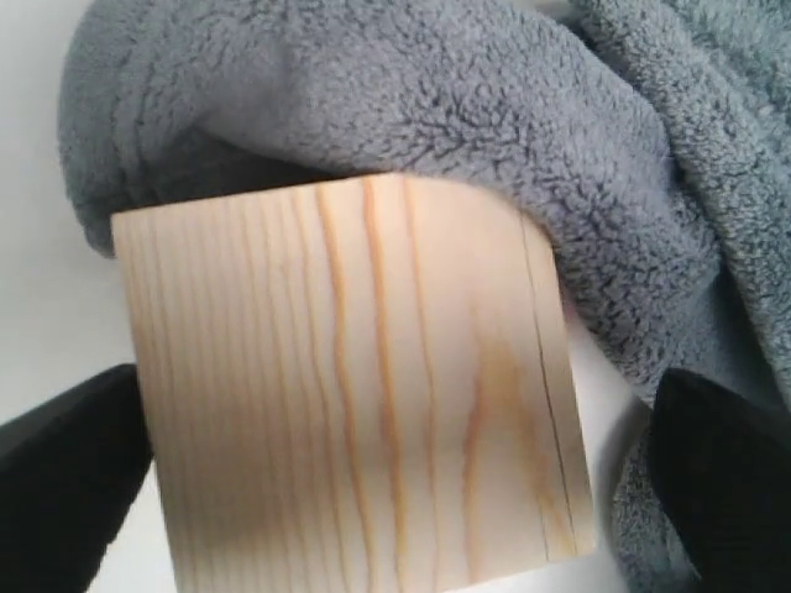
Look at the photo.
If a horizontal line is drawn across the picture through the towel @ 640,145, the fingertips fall below it.
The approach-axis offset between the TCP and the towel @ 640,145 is 23 millimetres.
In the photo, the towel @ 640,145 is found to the right of the gripper.
